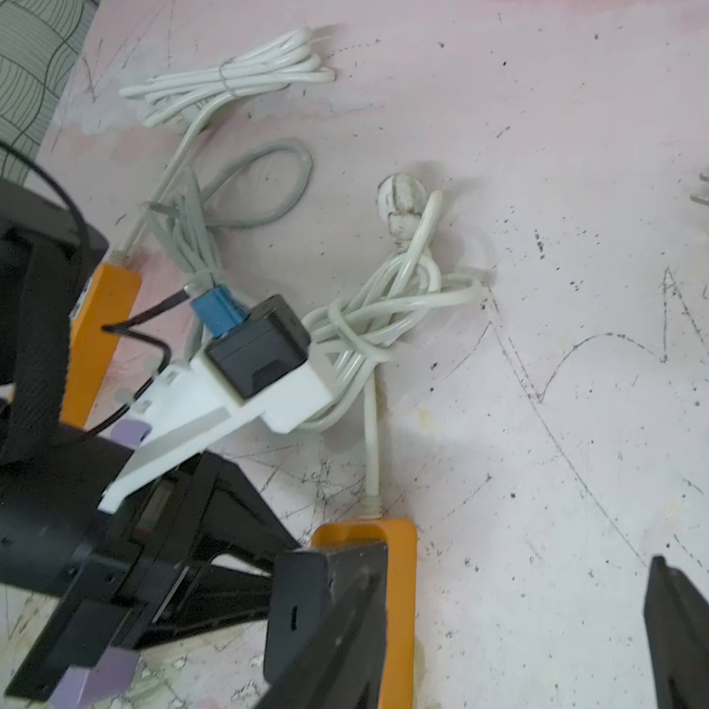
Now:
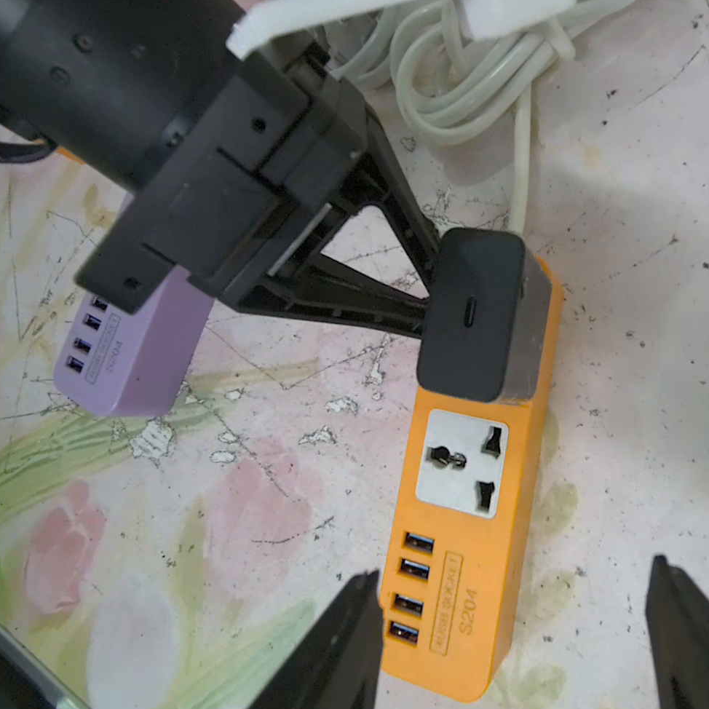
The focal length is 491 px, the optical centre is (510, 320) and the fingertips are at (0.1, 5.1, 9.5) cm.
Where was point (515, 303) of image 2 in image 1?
[323, 606]
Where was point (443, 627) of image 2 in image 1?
out of view
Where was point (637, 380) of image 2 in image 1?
[476, 601]
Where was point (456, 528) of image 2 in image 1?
out of view
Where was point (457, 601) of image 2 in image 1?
out of view
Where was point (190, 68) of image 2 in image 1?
[78, 525]
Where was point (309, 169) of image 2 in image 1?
[150, 582]
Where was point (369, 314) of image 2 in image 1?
[243, 614]
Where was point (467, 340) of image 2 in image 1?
[293, 641]
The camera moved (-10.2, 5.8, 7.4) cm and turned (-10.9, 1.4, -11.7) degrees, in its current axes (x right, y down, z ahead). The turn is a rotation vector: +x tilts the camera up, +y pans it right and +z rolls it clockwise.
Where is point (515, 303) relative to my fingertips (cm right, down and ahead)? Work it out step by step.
Match in image 1: (323, 606)
Lens distortion: small
Without the rotation = (323, 606) rotated by (10.9, -1.4, 11.7) degrees = (283, 454)
Disparity in x = 283 - 515 = -232 px
Pixels from centre = 283 - 510 = -227 px
Depth = (focal length * move right - pixels from centre * move ahead) / disparity = (491 * (-10.2) - (-227) * 7.4) / (-232) = (-5008.2 - (-1679.8)) / (-232) = -3328.4 / (-232) = 14.3 cm
Right of the camera = (x - centre x) * depth / focal length = (515 - 510) * 14.3 / 491 = 0.1 cm
Down from the camera = (y - centre y) * depth / focal length = (303 - 320) * 14.3 / 491 = -0.5 cm
From the fingertips = (right, down, depth) - fingertips = (0.1, -0.5, 14.3) - (0.1, 5.1, 9.5) = (0.0, -5.6, 4.8) cm
If I closed now, would that point be between the fingertips? no
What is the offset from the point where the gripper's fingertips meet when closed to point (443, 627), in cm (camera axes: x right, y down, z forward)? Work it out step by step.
Match in image 1: out of view, so can't triangulate
Depth: about 18.5 cm
Right of the camera: about -2.5 cm
Down from the camera: about 10.8 cm
From the fingertips = (right, down, depth) - fingertips = (-2.5, 10.8, 18.5) - (0.1, 5.1, 9.5) = (-2.6, 5.7, 9.0) cm
If I closed now, would that point be between the fingertips? no
